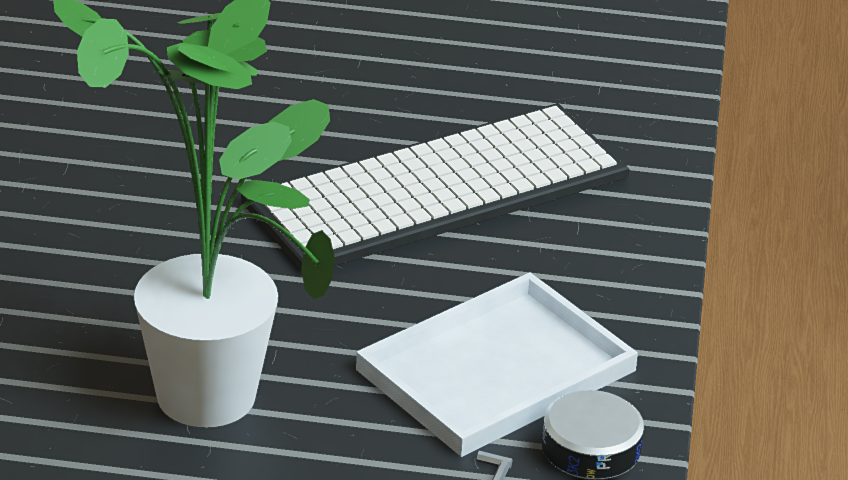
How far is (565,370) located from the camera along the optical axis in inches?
97.21

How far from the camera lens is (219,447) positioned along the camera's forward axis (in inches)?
93.19

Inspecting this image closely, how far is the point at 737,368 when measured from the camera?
3.929m

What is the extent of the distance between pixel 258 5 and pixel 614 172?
601mm

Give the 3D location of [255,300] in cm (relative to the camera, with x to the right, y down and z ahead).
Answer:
(-14.3, 5.1, 235.6)

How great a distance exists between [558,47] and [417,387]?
0.596 m

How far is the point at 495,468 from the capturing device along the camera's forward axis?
7.748 ft

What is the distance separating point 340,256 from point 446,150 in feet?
0.654

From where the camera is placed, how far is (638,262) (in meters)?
2.611

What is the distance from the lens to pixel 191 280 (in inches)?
93.49

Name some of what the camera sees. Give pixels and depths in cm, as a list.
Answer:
- keyboard (444,184): 267.6 cm

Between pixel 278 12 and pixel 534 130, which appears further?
pixel 278 12

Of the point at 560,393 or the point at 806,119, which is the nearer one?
the point at 560,393

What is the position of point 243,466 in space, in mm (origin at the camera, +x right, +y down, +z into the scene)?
(-152, 191, 2349)

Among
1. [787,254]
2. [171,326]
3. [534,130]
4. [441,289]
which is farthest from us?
[787,254]

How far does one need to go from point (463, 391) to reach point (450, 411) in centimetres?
3.0

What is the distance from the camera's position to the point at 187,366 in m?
2.335

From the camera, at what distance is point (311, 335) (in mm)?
2498
